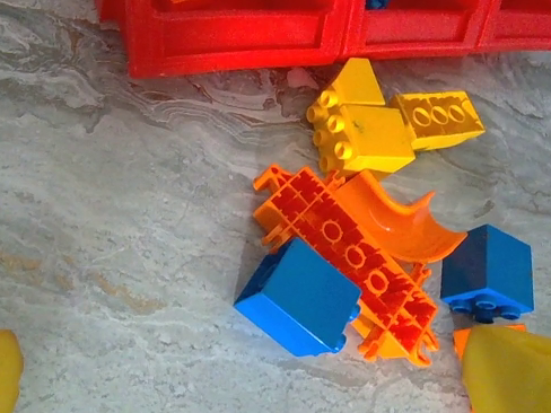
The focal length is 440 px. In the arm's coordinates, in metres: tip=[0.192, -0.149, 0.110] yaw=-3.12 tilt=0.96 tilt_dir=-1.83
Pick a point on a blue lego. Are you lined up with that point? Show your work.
Blue lego: pixel (302, 300)
Where the gripper would land if it went straight down: (147, 378)
Gap right in the picture ≈ 0.054 m
Gap up in the picture ≈ 0.029 m
Picture right, in the arm's axes = (cos(yaw), sin(yaw)) = (cos(-3.12), sin(-3.12)) = (-1.000, -0.022)
Picture up, in the arm's axes = (-sin(yaw), cos(yaw)) = (0.022, -1.000)
Move = gap right × picture right + gap up × picture up = 0.054 × (-1.000, -0.022) + 0.029 × (0.022, -1.000) = (-0.053, -0.030) m
Goal = tip + move = (0.192, -0.149) + (-0.053, -0.030) = (0.139, -0.179) m
Length of the move = √((-0.053)² + (-0.030)²) = 0.061 m
Lined up (within 0.02 m)? 0.061 ≥ 0.02, so no
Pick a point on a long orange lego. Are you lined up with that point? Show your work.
Long orange lego: pixel (347, 255)
Where the gripper would land if it went straight down: (147, 378)
Gap right in the picture ≈ 0.084 m
Gap up in the picture ≈ 0.054 m
Picture right, in the arm's axes = (cos(yaw), sin(yaw)) = (cos(-3.12), sin(-3.12)) = (-1.000, -0.022)
Picture up, in the arm's axes = (-sin(yaw), cos(yaw)) = (0.022, -1.000)
Move = gap right × picture right + gap up × picture up = 0.084 × (-1.000, -0.022) + 0.054 × (0.022, -1.000) = (-0.083, -0.056) m
Goal = tip + move = (0.192, -0.149) + (-0.083, -0.056) = (0.109, -0.205) m
Length of the move = √((-0.083)² + (-0.056)²) = 0.100 m
Lined up (within 0.02 m)? 0.100 ≥ 0.02, so no
